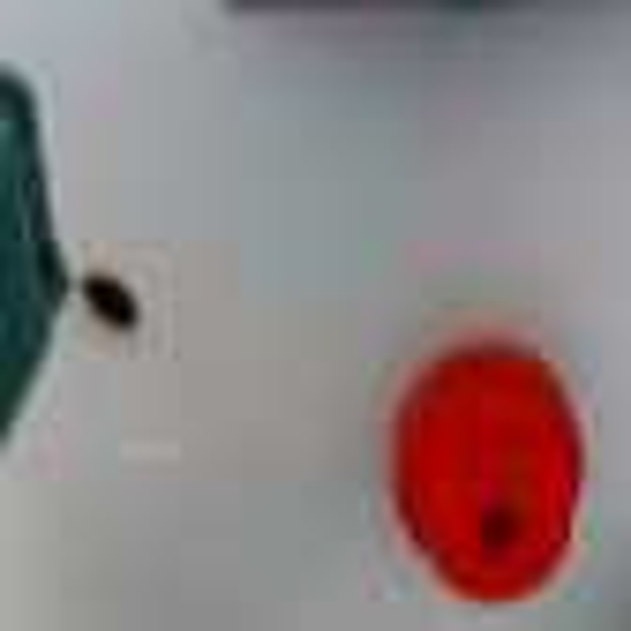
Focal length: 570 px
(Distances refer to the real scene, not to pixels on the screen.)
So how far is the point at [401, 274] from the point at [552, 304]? Best guess: 2.7 in.
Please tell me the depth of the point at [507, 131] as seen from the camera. I'd estimate 8.3 in.
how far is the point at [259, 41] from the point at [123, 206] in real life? Estimated: 3.3 in.
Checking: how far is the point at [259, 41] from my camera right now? 7.9 in.
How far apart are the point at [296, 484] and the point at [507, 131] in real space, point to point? Straight line: 7.0 in.
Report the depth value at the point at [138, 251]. 8.8 in from the camera.
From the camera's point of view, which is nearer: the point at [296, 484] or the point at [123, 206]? The point at [123, 206].
